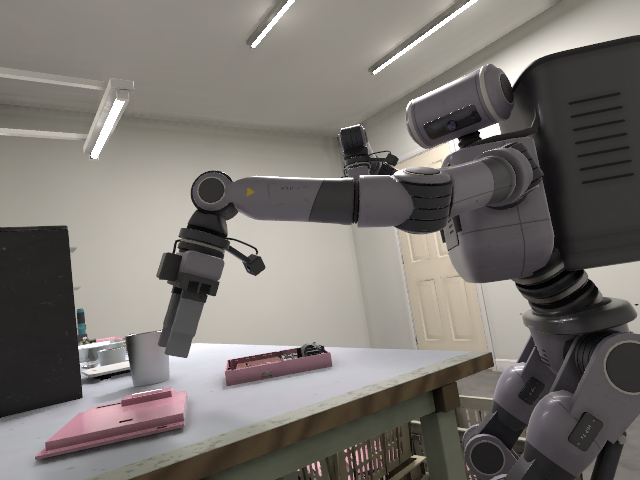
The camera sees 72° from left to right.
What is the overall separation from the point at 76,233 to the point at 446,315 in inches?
125.77

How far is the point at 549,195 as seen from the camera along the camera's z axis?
0.942 m

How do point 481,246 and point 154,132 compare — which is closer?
point 481,246

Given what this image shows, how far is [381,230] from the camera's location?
15.276 feet

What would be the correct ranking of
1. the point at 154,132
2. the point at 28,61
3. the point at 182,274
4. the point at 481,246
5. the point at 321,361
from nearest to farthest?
the point at 182,274
the point at 321,361
the point at 481,246
the point at 28,61
the point at 154,132

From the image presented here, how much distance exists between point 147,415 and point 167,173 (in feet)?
12.276

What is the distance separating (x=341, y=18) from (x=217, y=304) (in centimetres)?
254.3

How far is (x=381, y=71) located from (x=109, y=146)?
93.14 inches

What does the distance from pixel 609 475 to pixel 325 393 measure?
68.3 centimetres

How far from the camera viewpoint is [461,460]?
0.562 m

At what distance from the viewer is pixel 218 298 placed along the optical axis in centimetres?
400.4

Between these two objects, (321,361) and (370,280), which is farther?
(370,280)

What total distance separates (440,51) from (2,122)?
3396 mm

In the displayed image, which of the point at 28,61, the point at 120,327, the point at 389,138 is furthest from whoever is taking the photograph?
the point at 389,138

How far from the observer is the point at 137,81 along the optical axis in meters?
3.291

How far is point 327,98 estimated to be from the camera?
408.2cm

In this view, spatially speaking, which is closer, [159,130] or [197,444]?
[197,444]

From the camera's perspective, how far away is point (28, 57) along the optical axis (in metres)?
2.810

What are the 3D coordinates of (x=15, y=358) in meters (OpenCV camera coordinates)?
(-0.486, 0.189, 0.706)

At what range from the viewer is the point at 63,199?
343.5 cm

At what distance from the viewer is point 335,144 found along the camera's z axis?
5.141m

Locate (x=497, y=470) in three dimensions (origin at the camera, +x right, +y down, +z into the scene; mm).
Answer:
(450, 584, 1121)

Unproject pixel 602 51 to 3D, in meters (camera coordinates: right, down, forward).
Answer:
(0.566, -0.377, 0.885)
